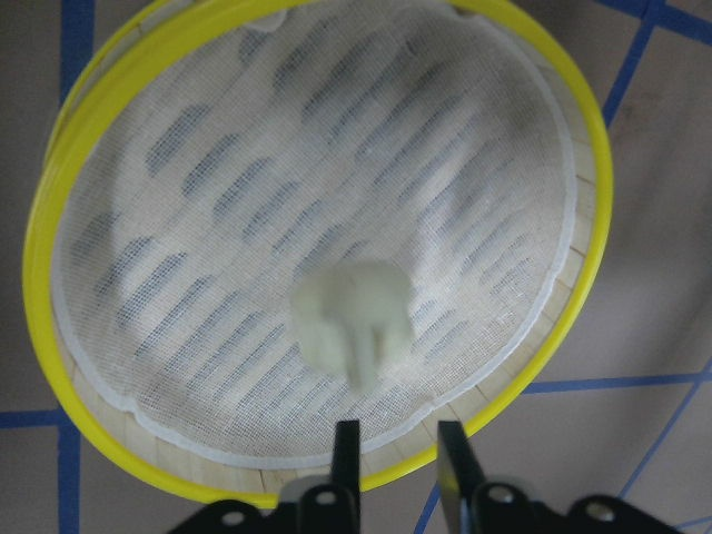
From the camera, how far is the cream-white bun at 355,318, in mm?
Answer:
220 mm
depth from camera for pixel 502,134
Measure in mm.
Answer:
211 mm
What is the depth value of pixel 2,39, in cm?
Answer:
16.7 cm
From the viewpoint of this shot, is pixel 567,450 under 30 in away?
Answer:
Yes
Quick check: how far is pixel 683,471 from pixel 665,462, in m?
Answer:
0.049 m
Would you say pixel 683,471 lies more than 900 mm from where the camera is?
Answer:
No
